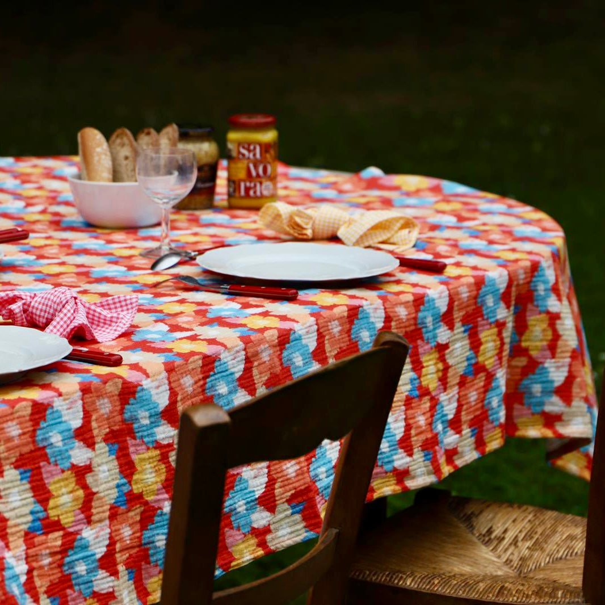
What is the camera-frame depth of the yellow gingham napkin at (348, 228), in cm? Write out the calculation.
Opposite edges: (259, 215), (418, 233)
Actual size across the view ≈ 19.9 cm
Size in the image = sqrt((418 - 259)^2 + (233 - 215)^2) = 160 px
Focal length ≈ 2320 px
Depth = focal length * actual size / size in the image = 2320 * 19.9 / 160 = 288.6 cm
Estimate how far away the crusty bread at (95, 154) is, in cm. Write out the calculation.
Opposite edges: (91, 127), (97, 182)
Actual size across the view ≈ 7.1 cm
Size in the image = sqrt((97 - 91)^2 + (182 - 127)^2) = 55 px
Depth = focal length * actual size / size in the image = 2320 * 7.1 / 55 = 299.5 cm
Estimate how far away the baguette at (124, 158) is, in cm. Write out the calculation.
Opposite edges: (120, 128), (127, 182)
Actual size across the view ≈ 7.0 cm
Size in the image = sqrt((127 - 120)^2 + (182 - 128)^2) = 54 px
Depth = focal length * actual size / size in the image = 2320 * 7.0 / 54 = 300.7 cm
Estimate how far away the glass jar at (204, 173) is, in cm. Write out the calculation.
Opposite edges: (198, 128), (195, 210)
Actual size across the view ≈ 10.8 cm
Size in the image = sqrt((198 - 195)^2 + (210 - 128)^2) = 82 px
Depth = focal length * actual size / size in the image = 2320 * 10.8 / 82 = 305.6 cm
